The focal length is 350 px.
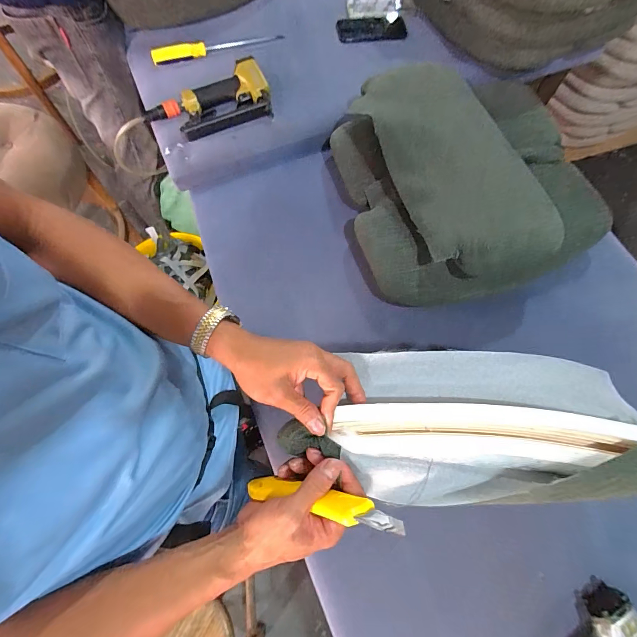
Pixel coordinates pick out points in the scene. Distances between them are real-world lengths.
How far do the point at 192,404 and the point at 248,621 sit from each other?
961 mm

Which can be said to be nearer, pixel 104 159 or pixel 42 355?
pixel 42 355

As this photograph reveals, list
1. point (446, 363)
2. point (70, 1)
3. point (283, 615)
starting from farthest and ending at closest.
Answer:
point (283, 615), point (70, 1), point (446, 363)

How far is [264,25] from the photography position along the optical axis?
80.8 centimetres

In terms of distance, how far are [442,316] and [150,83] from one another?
85.2 cm

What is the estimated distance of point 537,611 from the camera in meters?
0.488

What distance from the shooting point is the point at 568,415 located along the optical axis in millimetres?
340

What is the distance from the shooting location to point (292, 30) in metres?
0.812

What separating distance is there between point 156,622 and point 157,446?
0.134 metres

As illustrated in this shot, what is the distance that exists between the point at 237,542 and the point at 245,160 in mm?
650

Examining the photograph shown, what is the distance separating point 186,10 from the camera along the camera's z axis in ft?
2.673

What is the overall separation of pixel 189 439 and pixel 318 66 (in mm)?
859

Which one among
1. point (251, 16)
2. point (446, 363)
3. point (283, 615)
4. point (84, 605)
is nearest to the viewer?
point (84, 605)

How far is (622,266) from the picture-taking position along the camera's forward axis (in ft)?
2.036

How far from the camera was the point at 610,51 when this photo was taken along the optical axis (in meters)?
1.167

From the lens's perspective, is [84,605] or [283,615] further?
[283,615]

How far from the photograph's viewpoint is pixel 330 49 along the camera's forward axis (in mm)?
823

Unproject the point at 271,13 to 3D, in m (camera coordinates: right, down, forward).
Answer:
(-0.110, -0.720, 0.820)

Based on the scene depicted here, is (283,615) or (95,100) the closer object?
(95,100)

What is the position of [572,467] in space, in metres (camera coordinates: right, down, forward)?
(0.238, 0.140, 0.325)

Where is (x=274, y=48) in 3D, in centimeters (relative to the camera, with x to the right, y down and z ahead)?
(-10.3, -62.7, 80.5)

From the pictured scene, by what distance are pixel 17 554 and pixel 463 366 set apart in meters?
0.396

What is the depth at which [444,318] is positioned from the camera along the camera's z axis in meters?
0.605
